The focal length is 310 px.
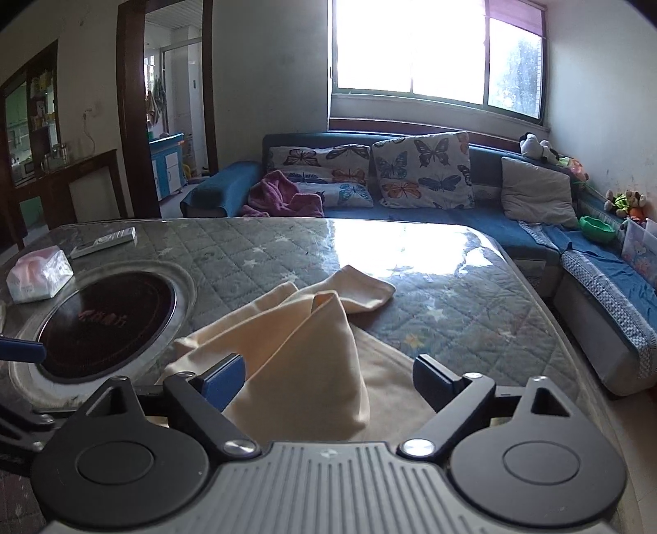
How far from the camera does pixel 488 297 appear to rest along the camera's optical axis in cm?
37.0

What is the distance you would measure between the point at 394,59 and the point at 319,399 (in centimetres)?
278.7

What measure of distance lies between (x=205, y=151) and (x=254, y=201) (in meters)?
3.148

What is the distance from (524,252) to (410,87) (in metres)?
1.814

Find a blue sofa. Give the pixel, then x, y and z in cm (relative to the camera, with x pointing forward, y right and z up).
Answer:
[410, 213], at (155.6, 43.3, 37.1)

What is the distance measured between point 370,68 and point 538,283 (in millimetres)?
2140

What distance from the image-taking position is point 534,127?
210.3 centimetres

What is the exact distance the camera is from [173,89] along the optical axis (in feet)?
10.187

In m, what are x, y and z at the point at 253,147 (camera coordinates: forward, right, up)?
(1.855, -0.505, 0.911)

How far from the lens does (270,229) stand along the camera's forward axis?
54.8 cm

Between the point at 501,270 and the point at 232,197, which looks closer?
the point at 501,270

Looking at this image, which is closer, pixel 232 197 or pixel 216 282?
pixel 216 282

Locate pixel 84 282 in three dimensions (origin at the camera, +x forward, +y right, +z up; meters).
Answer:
(0.402, -0.424, 0.002)

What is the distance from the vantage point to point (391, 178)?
1694 millimetres

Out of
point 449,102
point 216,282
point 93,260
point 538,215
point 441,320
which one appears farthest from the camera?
point 449,102

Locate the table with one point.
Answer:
[452,296]

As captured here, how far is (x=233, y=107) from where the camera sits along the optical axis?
1.722m

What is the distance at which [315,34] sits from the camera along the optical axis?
145.6 centimetres

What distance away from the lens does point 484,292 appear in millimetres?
381
